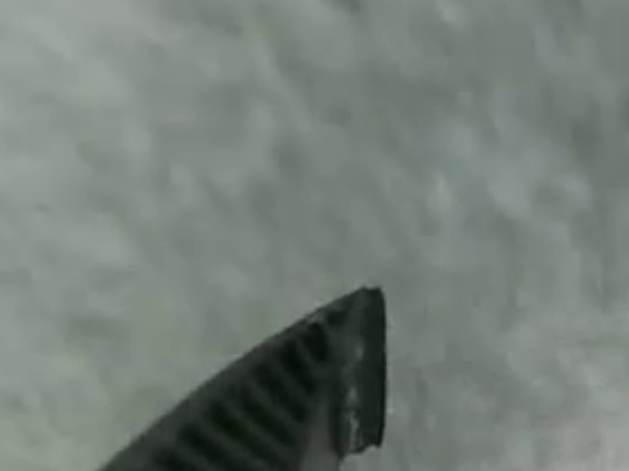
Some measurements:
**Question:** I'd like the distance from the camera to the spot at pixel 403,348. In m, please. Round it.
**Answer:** Close to 0.25 m.

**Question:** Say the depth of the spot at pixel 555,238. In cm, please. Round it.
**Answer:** About 24 cm.

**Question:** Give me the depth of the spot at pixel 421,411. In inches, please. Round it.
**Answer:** Estimated at 10 in.

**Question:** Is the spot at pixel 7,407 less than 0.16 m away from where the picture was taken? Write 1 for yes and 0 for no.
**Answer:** 0

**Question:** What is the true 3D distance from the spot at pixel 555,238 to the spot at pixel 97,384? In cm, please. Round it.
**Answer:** Around 11 cm.

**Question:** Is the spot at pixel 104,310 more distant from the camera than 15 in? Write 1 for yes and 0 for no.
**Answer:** 0

